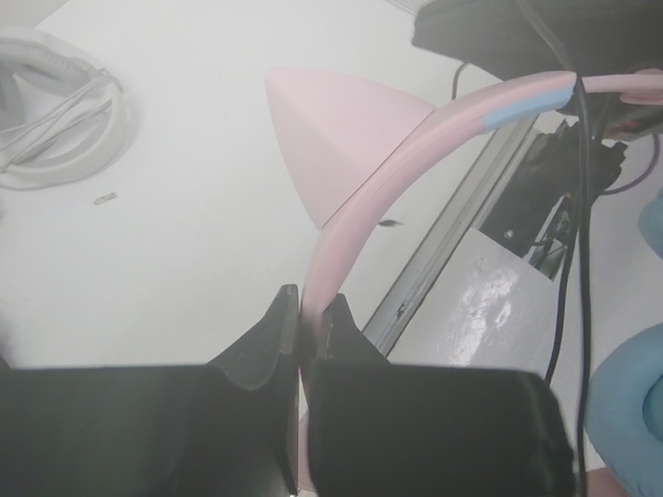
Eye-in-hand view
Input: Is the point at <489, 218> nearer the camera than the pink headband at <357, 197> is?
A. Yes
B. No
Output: B
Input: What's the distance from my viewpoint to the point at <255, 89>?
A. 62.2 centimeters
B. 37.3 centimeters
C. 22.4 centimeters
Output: A
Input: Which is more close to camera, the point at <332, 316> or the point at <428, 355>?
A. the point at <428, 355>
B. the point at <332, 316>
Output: B
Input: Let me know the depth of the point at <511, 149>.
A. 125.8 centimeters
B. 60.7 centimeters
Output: B
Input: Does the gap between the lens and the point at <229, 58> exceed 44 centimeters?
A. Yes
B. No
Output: A
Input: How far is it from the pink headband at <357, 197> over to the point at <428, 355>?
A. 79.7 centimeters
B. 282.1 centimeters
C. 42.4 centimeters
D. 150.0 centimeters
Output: C
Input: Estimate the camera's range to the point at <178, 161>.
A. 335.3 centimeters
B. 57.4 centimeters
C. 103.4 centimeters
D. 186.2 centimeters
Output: B
